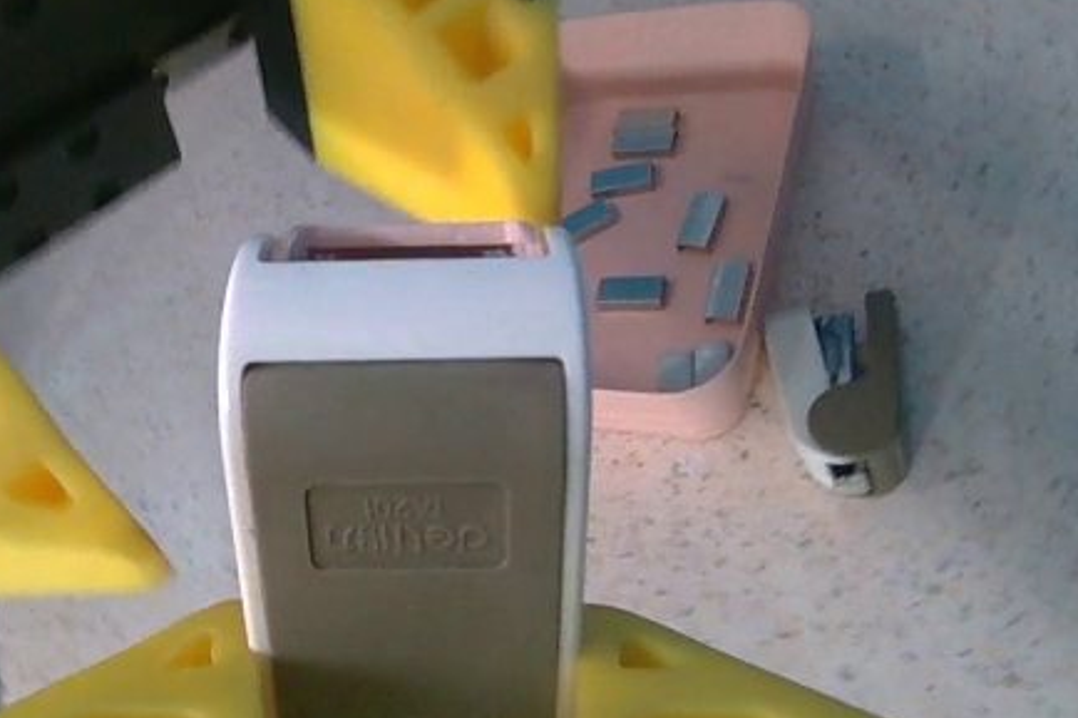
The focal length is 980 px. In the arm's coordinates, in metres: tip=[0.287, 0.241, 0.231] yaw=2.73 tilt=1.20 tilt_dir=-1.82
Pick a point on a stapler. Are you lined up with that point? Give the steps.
Stapler: pixel (408, 515)
Going straight down, the gripper lands at: (425, 662)
Error right in the picture ≈ 0.009 m
Error up in the picture ≈ 0.002 m
Picture right, in the arm's axes = (cos(yaw), sin(yaw)) = (cos(2.73), sin(2.73)) = (-0.916, 0.400)
Picture up, in the arm's axes = (-sin(yaw), cos(yaw)) = (-0.400, -0.916)
Move = error right × picture right + error up × picture up = 0.009 × (-0.916, 0.400) + 0.002 × (-0.400, -0.916) = (-0.009, 0.002) m
New position = tip + move = (0.287, 0.241) + (-0.009, 0.002) = (0.278, 0.243) m
Length of the move = √((-0.009)² + 0.002²) = 0.009 m
Lined up (within 0.02 m)? 0.009 < 0.02, so yes
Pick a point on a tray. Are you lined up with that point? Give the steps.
Tray: pixel (743, 68)
Going straight down, the gripper lands at: (425, 662)
Error right in the picture ≈ 0.068 m
Error up in the picture ≈ 0.306 m
Picture right, in the arm's axes = (cos(yaw), sin(yaw)) = (cos(2.73), sin(2.73)) = (-0.916, 0.400)
Picture up, in the arm's axes = (-sin(yaw), cos(yaw)) = (-0.400, -0.916)
Move = error right × picture right + error up × picture up = 0.068 × (-0.916, 0.400) + 0.306 × (-0.400, -0.916) = (-0.185, -0.253) m
New position = tip + move = (0.287, 0.241) + (-0.185, -0.253) = (0.102, -0.012) m
Length of the move = √((-0.185)² + (-0.253)²) = 0.313 m
Lined up (within 0.02 m)? 0.313 ≥ 0.02, so no
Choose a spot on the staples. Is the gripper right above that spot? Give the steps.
Staples: pixel (629, 180)
Going straight down, the gripper lands at: (425, 662)
Error right in the picture ≈ 0.011 m
Error up in the picture ≈ 0.271 m
Picture right, in the arm's axes = (cos(yaw), sin(yaw)) = (cos(2.73), sin(2.73)) = (-0.916, 0.400)
Picture up, in the arm's axes = (-sin(yaw), cos(yaw)) = (-0.400, -0.916)
Move = error right × picture right + error up × picture up = 0.011 × (-0.916, 0.400) + 0.271 × (-0.400, -0.916) = (-0.118, -0.244) m
New position = tip + move = (0.287, 0.241) + (-0.118, -0.244) = (0.169, -0.003) m
Length of the move = √((-0.118)² + (-0.244)²) = 0.271 m
Lined up (within 0.02 m)? 0.271 ≥ 0.02, so no
